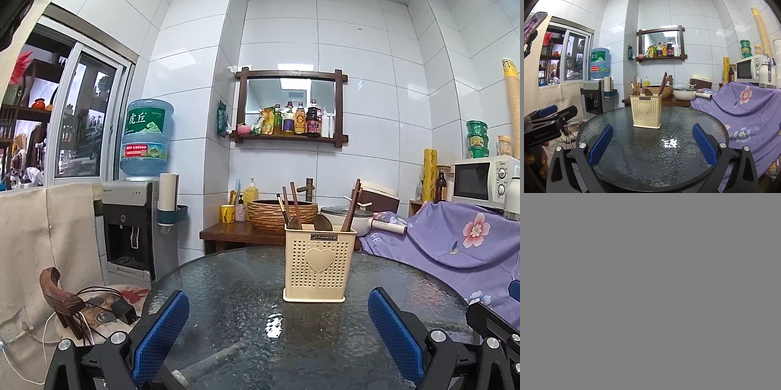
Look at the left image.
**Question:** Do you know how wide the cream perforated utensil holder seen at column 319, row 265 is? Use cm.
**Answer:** 13 centimetres.

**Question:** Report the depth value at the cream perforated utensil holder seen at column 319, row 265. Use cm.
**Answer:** 44 centimetres.

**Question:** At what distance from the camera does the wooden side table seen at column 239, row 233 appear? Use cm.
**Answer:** 109 centimetres.

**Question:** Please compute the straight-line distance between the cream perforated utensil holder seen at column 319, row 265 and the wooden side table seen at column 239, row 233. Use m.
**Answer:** 0.71 metres.

